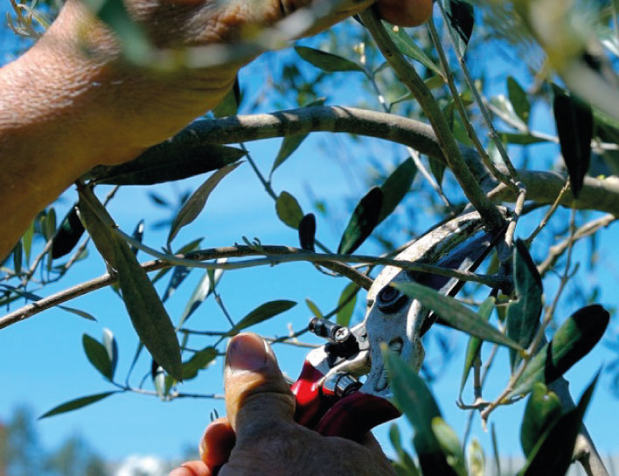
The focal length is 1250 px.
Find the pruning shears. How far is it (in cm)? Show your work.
Position in the image: (382, 325)
Endpoints: (309, 427), (476, 213)
Size in pixels = sqrt((476 - 309)^2 + (427 - 213)^2) = 271 px
True size ≈ 12.4 cm
Distance from the camera = focal length * true size / size in pixels = 1250 * 12.4 / 271 = 57.2 cm
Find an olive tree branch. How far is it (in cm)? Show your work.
Position in the image: (435, 122)
Endpoints: (367, 10), (498, 227)
Size in pixels = sqrt((498 - 367)^2 + (227 - 10)^2) = 253 px
True size ≈ 10.7 cm
Distance from the camera = focal length * true size / size in pixels = 1250 * 10.7 / 253 = 52.9 cm
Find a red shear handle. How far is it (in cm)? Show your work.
Position in the image: (356, 416)
Endpoints: (315, 428), (392, 405)
Size in pixels = sqrt((392 - 315)^2 + (428 - 405)^2) = 80 px
True size ≈ 3.4 cm
Distance from the camera = focal length * true size / size in pixels = 1250 * 3.4 / 80 = 53.1 cm
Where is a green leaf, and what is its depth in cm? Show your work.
Position in the image: (170, 161)
Endpoints: (84, 177), (243, 150)
Size in pixels = sqrt((243 - 84)^2 + (177 - 150)^2) = 161 px
True size ≈ 7.1 cm
Distance from the camera = focal length * true size / size in pixels = 1250 * 7.1 / 161 = 55.1 cm
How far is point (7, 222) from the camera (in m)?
0.479
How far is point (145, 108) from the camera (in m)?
0.456
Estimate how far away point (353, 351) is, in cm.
59.4
